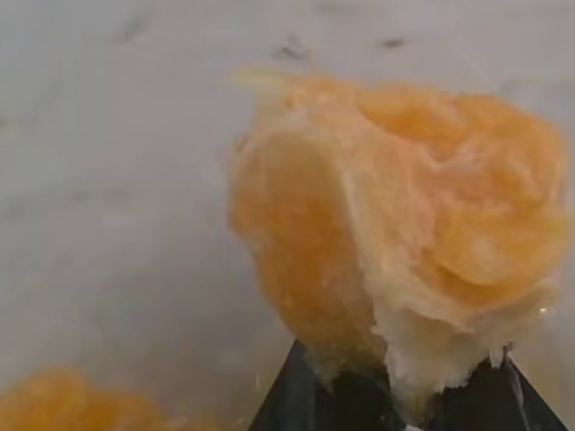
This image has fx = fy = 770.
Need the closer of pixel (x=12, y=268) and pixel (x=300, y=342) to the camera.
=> pixel (x=300, y=342)
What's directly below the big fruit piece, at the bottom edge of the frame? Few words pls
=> the dark gripper fingers
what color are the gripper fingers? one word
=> Black
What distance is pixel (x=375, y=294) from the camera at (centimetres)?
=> 7
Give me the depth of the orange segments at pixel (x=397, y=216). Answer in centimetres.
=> 7
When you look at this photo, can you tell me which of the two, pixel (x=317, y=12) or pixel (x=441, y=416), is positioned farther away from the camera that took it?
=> pixel (x=317, y=12)
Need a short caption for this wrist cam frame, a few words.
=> Gripper holding a piece of peeled citrus
